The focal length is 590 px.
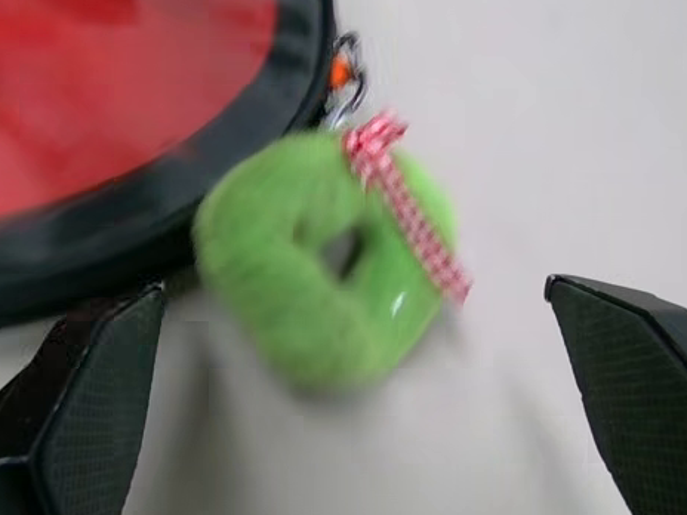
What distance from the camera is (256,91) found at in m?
0.15

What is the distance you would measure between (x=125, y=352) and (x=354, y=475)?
79 millimetres

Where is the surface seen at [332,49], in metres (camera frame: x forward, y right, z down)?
(0.173, -0.003, -0.062)

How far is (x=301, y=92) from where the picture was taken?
160 mm

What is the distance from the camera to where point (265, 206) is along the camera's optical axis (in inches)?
4.85

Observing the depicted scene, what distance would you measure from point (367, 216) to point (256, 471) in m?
0.06

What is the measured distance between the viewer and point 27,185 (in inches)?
4.57

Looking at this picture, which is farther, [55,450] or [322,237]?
[322,237]

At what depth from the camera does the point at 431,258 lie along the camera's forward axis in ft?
0.48

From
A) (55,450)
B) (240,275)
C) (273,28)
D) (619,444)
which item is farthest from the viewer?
(273,28)

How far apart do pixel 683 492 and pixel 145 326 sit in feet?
0.25

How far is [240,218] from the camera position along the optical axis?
120mm

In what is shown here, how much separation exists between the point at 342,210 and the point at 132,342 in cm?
6.6

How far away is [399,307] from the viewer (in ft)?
0.46

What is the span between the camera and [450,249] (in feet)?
0.50

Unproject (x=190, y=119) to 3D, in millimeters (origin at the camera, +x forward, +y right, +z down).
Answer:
(141, -38, -34)

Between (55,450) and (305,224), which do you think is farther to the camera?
(305,224)

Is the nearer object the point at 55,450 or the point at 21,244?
the point at 55,450

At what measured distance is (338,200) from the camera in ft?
0.45

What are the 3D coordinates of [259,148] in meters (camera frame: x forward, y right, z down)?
(0.145, -0.021, -0.027)

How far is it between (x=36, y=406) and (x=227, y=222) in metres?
0.06

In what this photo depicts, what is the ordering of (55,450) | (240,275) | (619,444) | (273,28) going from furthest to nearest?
(273,28), (240,275), (619,444), (55,450)
